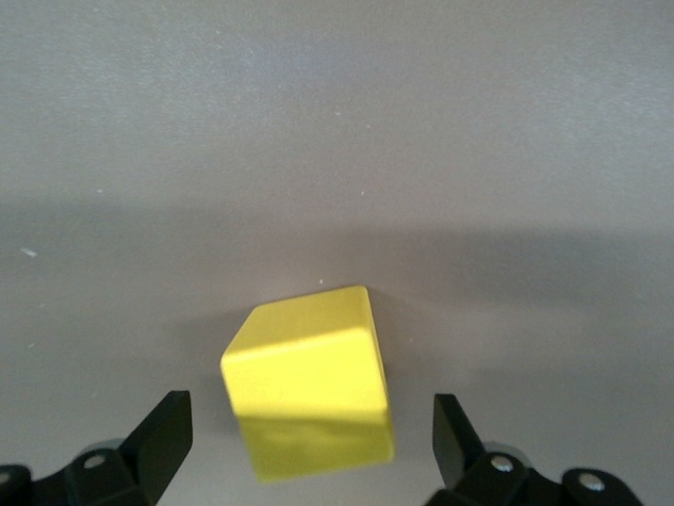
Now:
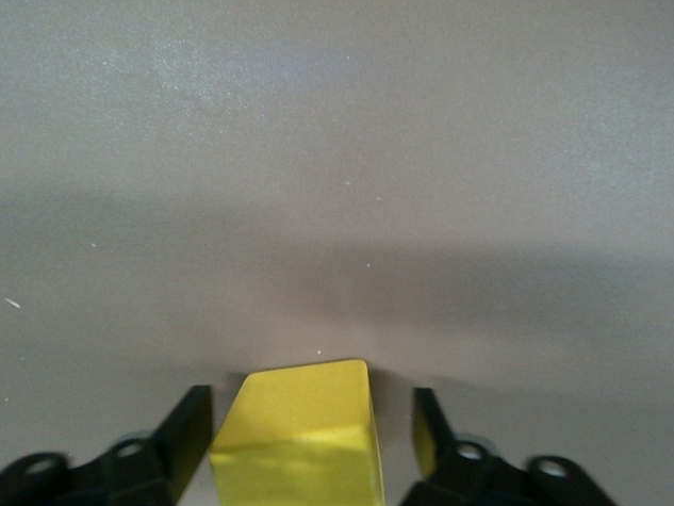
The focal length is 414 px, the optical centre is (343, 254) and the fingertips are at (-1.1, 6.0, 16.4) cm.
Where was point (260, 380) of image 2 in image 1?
[265, 311]
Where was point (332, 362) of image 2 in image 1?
[334, 290]
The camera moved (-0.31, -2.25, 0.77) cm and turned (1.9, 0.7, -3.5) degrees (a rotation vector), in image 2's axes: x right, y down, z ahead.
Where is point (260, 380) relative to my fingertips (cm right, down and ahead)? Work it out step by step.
Match in image 1: (265, 311)
Lens distortion: small
With the camera's turn undone = (265, 311) rotated by (-1.9, -0.7, 3.5) degrees = (256, 320)
Parallax in y = 320 - 380 = -60 px
Pixels from centre = 320 - 254 = 66 px
Depth = (focal length * move down - pixels from centre * move ahead) / parallax = (414 * (-2.25) - 66 * 0.77) / (-60) = (-931.5 - 50.82) / (-60) = -982.32 / (-60) = 16.4 cm
Right of the camera = (x - centre x) * depth / focal length = (260 - 343) * 16.4 / 414 = -3.3 cm
Down from the camera = (y - centre y) * depth / focal length = (380 - 254) * 16.4 / 414 = 5.0 cm
Offset = (right, down, depth) - fingertips = (-3.3, 5.0, 16.4) - (-1.1, 6.0, 16.4) = (-2.2, -1.0, 0.0) cm
If I closed now, would that point be between the fingertips? maybe
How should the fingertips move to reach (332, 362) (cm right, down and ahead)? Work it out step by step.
Match in image 1: (334, 290)
Lens distortion: small
With the camera's turn undone = (334, 290) rotated by (-1.9, -0.7, 3.5) degrees = (326, 303)
Parallax in y = 303 - 362 = -59 px
Pixels from centre = 303 - 254 = 49 px
Depth = (focal length * move down - pixels from centre * move ahead) / parallax = (414 * (-2.25) - 49 * 0.77) / (-59) = (-931.5 - 37.73) / (-59) = -969.23 / (-59) = 16.4 cm
Right of the camera = (x - centre x) * depth / focal length = (332 - 343) * 16.4 / 414 = -0.4 cm
Down from the camera = (y - centre y) * depth / focal length = (362 - 254) * 16.4 / 414 = 4.3 cm
Offset = (right, down, depth) - fingertips = (-0.4, 4.3, 16.4) - (-1.1, 6.0, 16.4) = (0.7, -1.7, 0.0) cm
If I closed now, would that point be between the fingertips? maybe
